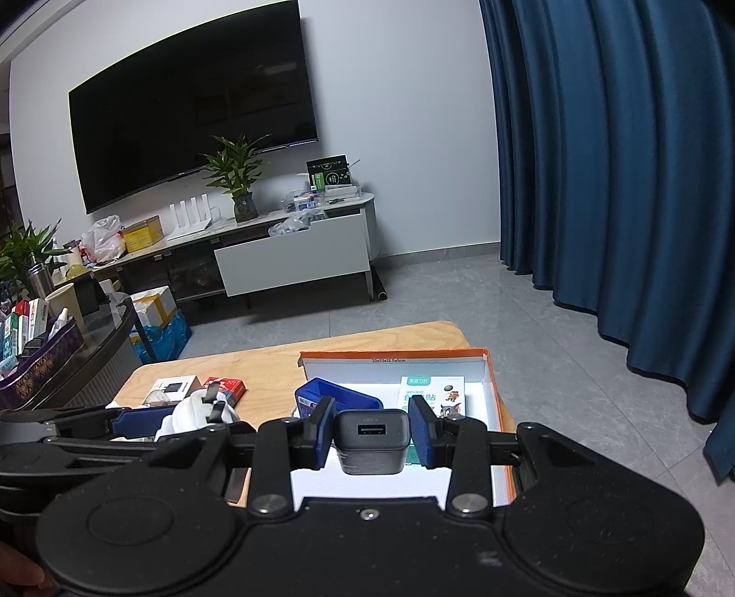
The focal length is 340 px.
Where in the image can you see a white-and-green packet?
(432, 395)

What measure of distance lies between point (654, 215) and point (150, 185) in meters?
2.04

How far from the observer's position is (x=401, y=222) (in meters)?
1.66

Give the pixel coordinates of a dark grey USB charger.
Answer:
(372,441)

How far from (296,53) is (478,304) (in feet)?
4.53

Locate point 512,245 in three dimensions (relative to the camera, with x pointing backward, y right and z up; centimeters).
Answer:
(-148.8, 66.6, 36.9)

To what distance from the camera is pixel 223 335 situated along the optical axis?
137.2 centimetres

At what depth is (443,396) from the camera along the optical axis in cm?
32.2

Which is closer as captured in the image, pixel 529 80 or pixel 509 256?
pixel 529 80

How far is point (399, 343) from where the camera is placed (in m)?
0.48

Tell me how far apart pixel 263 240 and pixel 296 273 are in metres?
0.18

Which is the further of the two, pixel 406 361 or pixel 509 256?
pixel 509 256

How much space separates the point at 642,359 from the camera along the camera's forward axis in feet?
2.48

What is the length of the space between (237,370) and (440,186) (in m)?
1.43

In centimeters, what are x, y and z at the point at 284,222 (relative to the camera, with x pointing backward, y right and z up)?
(-124.3, -33.2, 39.1)

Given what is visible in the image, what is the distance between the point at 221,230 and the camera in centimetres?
130.0

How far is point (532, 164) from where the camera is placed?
1240 mm

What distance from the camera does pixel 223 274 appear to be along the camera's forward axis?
48.49 inches

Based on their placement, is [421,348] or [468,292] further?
[468,292]
